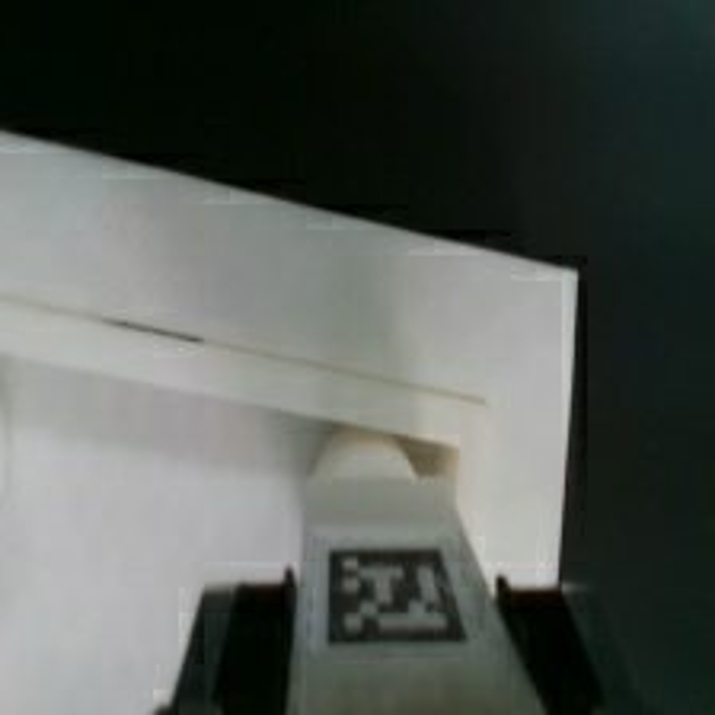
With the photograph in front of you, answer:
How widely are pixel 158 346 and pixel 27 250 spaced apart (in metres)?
0.030

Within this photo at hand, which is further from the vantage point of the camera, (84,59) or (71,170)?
(84,59)

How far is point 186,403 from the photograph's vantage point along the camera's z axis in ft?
0.457

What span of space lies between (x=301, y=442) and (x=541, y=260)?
7.6cm

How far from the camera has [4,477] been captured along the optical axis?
0.443 ft

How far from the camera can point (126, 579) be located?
14.0 centimetres

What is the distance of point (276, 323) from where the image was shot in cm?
11.7

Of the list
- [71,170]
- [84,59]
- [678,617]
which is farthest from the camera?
[678,617]

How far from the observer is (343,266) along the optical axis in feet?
0.385

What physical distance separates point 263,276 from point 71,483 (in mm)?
67

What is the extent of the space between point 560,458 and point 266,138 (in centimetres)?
9.1

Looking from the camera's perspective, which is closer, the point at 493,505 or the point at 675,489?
the point at 493,505

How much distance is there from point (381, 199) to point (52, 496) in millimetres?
101

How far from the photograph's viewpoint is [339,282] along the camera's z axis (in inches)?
4.62

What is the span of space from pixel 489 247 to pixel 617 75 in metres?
0.048

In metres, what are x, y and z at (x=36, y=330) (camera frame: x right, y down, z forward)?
(-0.072, -0.003, 0.112)

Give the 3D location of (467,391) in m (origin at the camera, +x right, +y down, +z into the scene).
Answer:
(0.025, 0.005, 0.121)

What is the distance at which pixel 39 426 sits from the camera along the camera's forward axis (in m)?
0.136

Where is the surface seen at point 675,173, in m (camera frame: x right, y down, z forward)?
(0.093, -0.030, 0.151)

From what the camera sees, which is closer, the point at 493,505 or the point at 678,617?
the point at 493,505

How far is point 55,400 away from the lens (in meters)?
0.136

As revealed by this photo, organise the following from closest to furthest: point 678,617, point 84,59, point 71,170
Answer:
point 71,170 < point 84,59 < point 678,617

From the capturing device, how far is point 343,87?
0.142 metres
